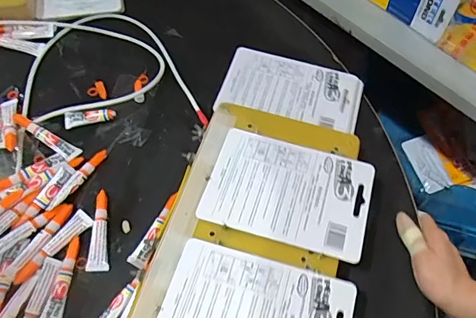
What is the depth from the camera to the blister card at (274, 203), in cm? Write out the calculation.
Edges: (210, 173), (367, 220)
Actual size across the line of sight ~ 16.7 cm
Apparent size = sqrt((367 - 210)**2 + (220 - 173)**2) = 164 px
Focal length ~ 430 px
Depth = focal length * actual size / apparent size = 430 * 16.7 / 164 = 43.8 cm
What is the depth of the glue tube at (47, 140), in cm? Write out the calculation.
Edges: (13, 118), (78, 156)
Actual size across the line of sight ~ 8.4 cm
Apparent size = sqrt((78 - 13)**2 + (156 - 118)**2) = 75 px
Depth = focal length * actual size / apparent size = 430 * 8.4 / 75 = 48.2 cm
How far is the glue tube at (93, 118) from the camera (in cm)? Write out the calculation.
Edges: (64, 122), (115, 112)
Actual size across the line of sight ~ 6.2 cm
Apparent size = sqrt((115 - 64)**2 + (122 - 112)**2) = 52 px
Depth = focal length * actual size / apparent size = 430 * 6.2 / 52 = 51.3 cm
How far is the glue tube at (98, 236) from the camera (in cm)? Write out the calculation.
Edges: (101, 189), (101, 272)
Actual size across the line of sight ~ 8.4 cm
Apparent size = 272 - 189 = 83 px
Depth = focal length * actual size / apparent size = 430 * 8.4 / 83 = 43.5 cm
